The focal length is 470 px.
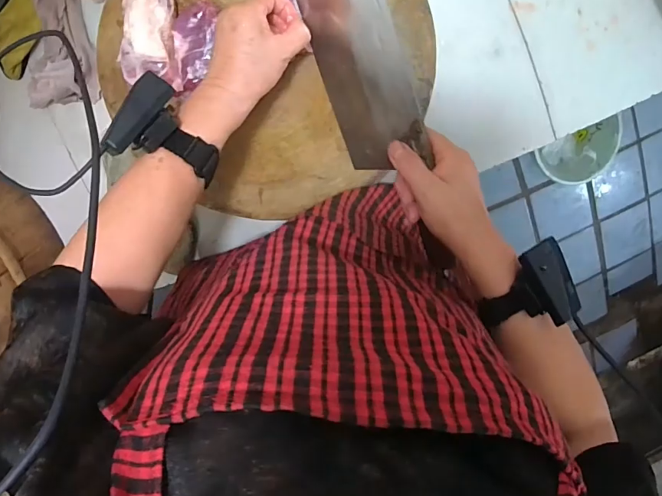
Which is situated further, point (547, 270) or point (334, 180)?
point (334, 180)

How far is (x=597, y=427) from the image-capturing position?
1.145 feet

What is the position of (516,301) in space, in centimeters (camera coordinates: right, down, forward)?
(15.7, 5.0, 37.9)

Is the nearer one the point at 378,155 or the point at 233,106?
the point at 233,106

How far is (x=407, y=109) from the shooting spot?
394 millimetres

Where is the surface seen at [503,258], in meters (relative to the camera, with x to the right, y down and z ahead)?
(0.147, 0.013, 0.386)

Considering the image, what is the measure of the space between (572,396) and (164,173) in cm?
39.4

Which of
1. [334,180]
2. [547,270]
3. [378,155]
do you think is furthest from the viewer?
[334,180]

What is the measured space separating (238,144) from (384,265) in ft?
0.70

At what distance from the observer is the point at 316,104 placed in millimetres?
467

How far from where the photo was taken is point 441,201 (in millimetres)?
394

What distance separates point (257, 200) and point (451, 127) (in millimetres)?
246

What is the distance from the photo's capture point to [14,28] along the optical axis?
1.564 ft

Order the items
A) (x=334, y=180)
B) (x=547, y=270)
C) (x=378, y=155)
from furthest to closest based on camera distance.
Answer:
(x=334, y=180)
(x=378, y=155)
(x=547, y=270)

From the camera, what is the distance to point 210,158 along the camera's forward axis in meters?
0.37

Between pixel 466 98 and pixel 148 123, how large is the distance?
36.3 cm

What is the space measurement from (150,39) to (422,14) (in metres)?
0.28

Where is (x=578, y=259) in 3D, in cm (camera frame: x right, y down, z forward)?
(87.6, 7.4, 151.3)

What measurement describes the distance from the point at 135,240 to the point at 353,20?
260 mm

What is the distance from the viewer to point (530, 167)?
4.300 ft

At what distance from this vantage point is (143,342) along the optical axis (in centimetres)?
27.7

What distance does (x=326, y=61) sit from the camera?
43.1 cm
